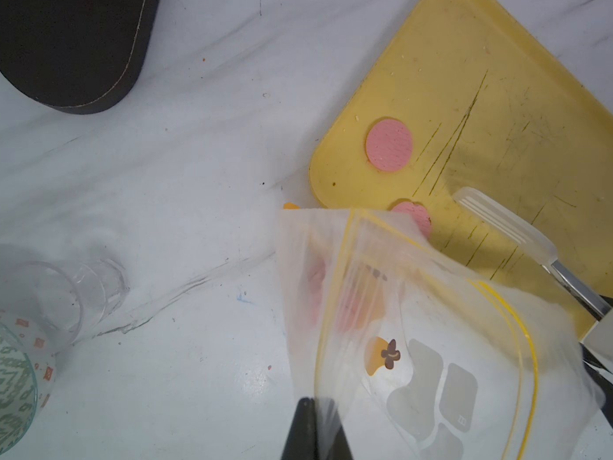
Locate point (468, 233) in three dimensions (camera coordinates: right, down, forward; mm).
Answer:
(153, 3, 279)

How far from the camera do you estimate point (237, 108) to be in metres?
0.267

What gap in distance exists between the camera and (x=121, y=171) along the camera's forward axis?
26.7 centimetres

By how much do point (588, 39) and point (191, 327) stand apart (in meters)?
0.444

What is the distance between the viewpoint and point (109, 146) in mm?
265

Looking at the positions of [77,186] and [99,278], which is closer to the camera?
[99,278]

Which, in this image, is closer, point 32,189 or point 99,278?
point 99,278

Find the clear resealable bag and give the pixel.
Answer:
(422, 345)

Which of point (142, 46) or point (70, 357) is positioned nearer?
point (142, 46)

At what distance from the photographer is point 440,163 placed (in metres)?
0.274

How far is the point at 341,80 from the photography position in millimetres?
268

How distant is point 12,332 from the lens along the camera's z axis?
0.730 feet

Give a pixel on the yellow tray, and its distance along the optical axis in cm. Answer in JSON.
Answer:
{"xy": [536, 116], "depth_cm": 27.5}

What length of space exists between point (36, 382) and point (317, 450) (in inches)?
10.52

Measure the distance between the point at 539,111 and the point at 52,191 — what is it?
445 mm

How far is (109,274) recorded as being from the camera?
10.00 inches

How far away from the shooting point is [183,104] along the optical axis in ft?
0.870

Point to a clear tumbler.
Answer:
(58, 298)

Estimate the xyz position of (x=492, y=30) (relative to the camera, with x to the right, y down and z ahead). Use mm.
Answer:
(165, -165, 268)

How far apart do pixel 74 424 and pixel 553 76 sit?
54.2 centimetres
